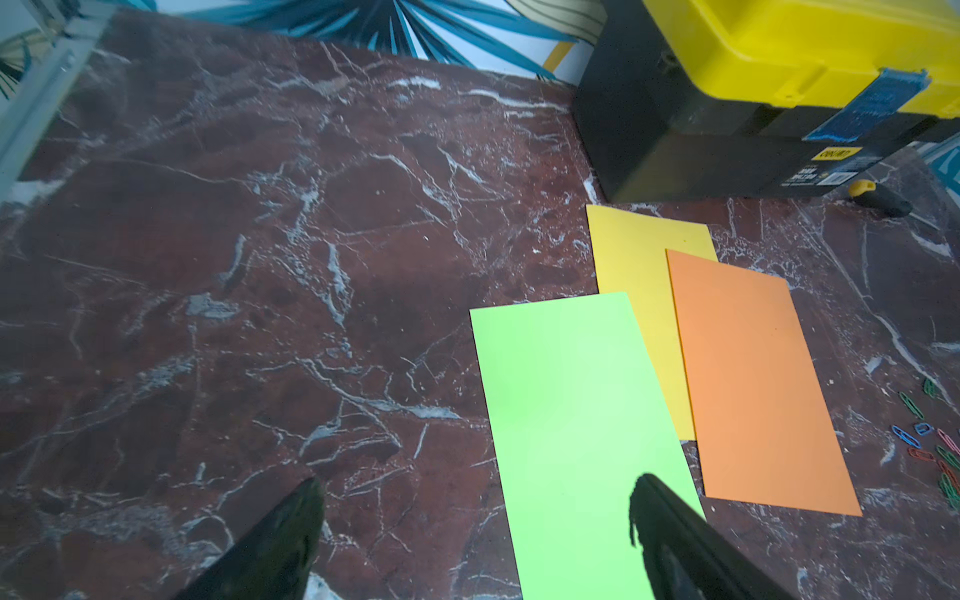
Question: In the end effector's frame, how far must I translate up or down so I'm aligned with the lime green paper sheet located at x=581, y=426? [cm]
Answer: 10.8 centimeters down

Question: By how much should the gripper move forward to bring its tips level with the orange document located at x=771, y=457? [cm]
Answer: ~13.1 centimeters

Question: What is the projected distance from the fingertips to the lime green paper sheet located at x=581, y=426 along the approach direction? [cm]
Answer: ~12.5 centimeters

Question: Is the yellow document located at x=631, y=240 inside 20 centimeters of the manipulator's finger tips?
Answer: nope

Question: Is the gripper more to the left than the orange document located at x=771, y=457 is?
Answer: yep

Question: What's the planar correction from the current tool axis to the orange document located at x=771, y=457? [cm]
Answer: 24.4 centimeters right and 14.8 centimeters down

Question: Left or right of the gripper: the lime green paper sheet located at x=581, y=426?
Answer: right

